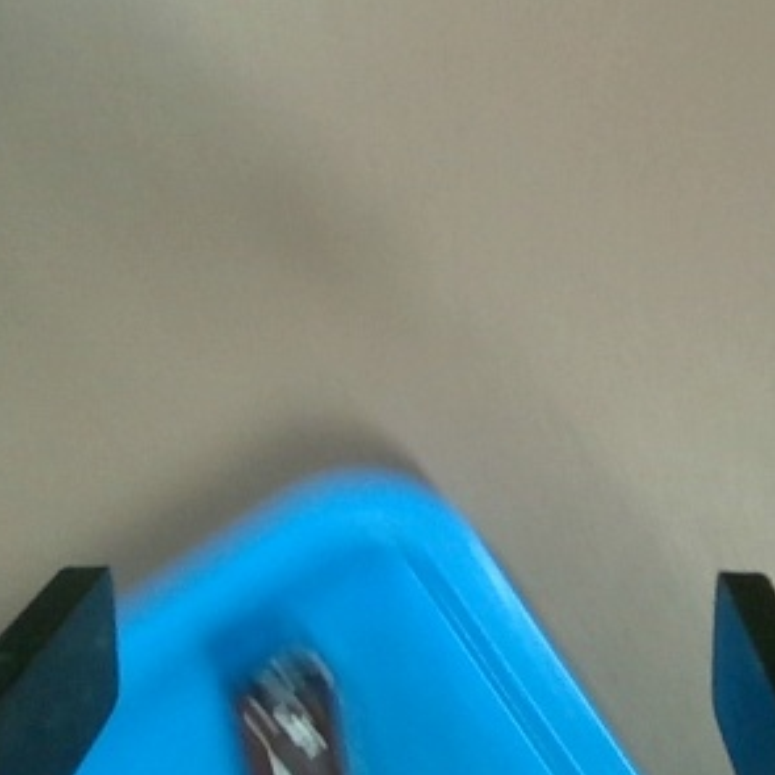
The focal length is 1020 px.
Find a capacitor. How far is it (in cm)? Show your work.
Location: (292, 750)
Edge pixels: (248, 769), (341, 754)
Apparent span = √((341 − 248)² + (769 − 754)²) = 94 px
Physical span ≈ 2.5 cm
Depth = focal length × physical span / apparent span = 1020 × 2.5 / 94 = 27.1 cm
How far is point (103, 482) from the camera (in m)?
0.29
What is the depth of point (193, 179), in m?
0.29
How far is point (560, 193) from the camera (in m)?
0.30
